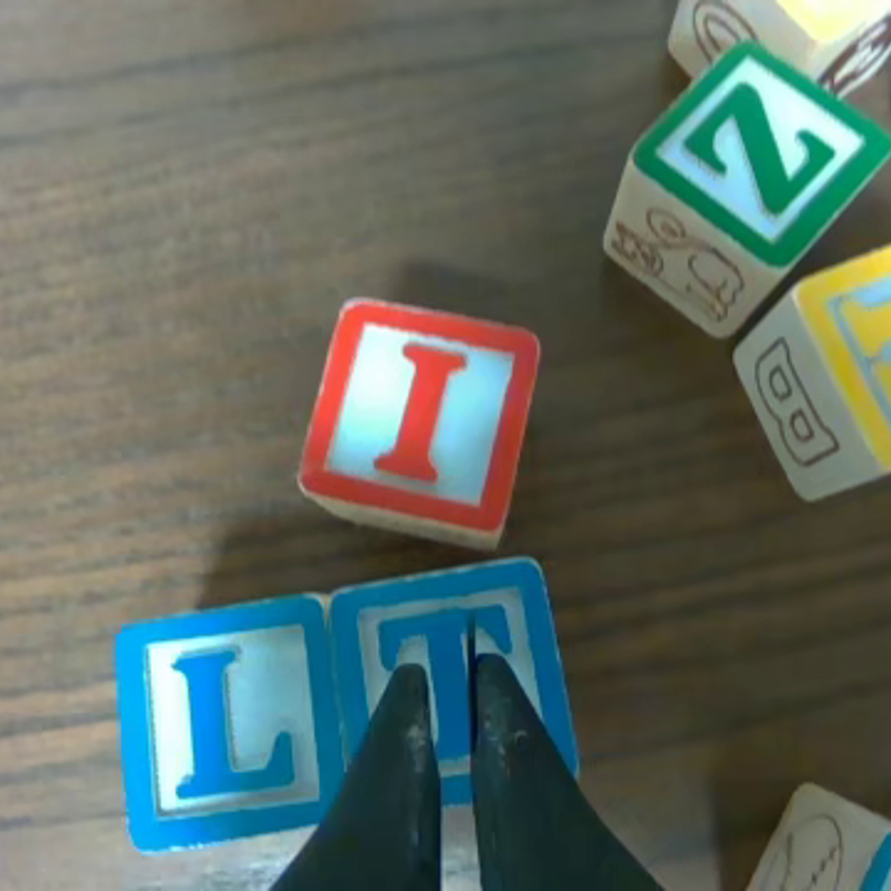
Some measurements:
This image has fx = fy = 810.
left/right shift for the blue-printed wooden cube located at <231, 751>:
2.7 centimeters left.
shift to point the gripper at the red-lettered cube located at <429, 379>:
0.0 centimeters left and 3.1 centimeters up.
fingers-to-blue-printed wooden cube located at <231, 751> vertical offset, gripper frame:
1.1 centimeters down.
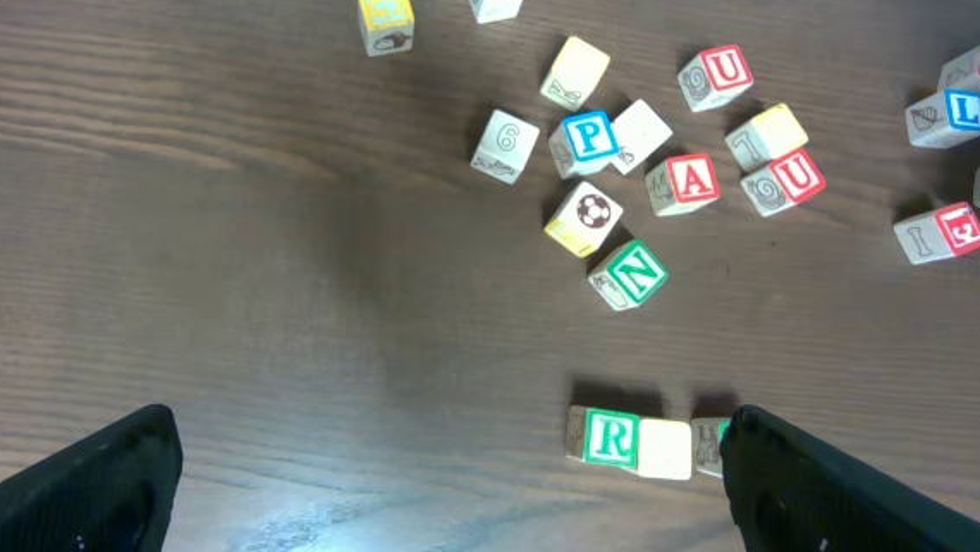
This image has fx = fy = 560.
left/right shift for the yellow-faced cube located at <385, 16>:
3.7 centimeters left.
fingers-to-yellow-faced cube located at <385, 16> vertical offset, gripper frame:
4.7 centimeters up.
